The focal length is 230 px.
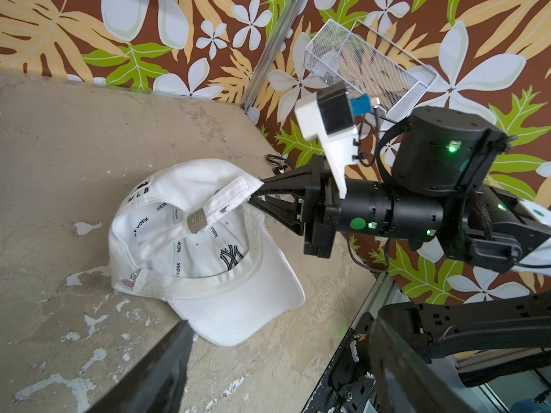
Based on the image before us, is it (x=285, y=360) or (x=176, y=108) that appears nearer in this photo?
(x=285, y=360)

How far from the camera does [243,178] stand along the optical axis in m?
0.25

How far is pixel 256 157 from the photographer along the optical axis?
0.69 m

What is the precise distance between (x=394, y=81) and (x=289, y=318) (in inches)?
23.07

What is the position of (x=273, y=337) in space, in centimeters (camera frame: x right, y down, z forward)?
(-0.2, 20.5, 39.1)

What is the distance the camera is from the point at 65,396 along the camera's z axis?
24.2 cm

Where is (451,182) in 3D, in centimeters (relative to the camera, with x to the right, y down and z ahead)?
(15.5, -2.0, 19.6)

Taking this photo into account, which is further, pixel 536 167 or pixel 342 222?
pixel 536 167

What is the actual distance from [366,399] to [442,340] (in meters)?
0.17

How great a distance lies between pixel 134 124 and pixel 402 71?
0.64 meters

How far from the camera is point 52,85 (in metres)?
0.46

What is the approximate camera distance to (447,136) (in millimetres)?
176

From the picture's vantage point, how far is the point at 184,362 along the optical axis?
0.09m

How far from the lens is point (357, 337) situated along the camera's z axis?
1.508 feet

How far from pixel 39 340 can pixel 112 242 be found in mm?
121

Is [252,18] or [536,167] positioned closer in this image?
[536,167]

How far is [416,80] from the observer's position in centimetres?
54.6

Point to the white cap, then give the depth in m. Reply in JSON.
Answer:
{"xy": [242, 304], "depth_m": 0.342}
